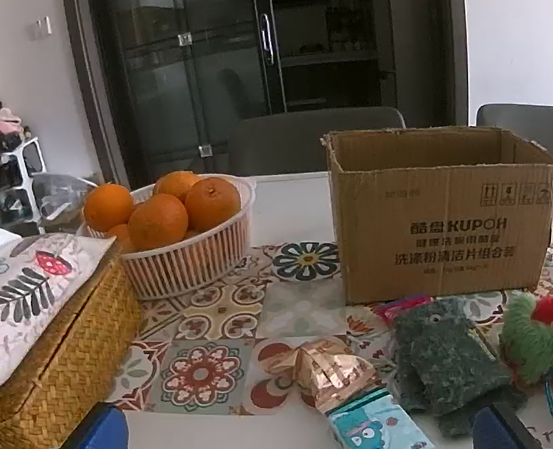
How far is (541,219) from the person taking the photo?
373 millimetres

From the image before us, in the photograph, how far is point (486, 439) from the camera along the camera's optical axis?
8.9 centimetres

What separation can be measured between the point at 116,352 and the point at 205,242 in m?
0.16

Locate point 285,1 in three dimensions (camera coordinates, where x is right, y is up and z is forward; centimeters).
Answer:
(2.5, 99.4, 167.4)

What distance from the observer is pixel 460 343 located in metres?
0.31

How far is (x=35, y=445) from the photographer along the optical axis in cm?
24.6

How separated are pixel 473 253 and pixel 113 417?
15.34 inches

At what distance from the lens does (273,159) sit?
0.86m

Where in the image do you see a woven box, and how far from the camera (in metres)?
(45, 369), 0.281 metres

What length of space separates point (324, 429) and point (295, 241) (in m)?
0.32

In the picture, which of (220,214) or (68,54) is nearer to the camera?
(220,214)

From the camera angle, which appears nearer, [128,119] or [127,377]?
[127,377]

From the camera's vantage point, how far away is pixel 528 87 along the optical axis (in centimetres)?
140.8

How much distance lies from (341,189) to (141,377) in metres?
0.27

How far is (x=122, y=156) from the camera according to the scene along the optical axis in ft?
6.07

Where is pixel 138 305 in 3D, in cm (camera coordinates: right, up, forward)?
(-16.4, -9.1, 47.2)

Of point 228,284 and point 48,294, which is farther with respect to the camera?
point 228,284

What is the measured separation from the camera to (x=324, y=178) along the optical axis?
80.8cm
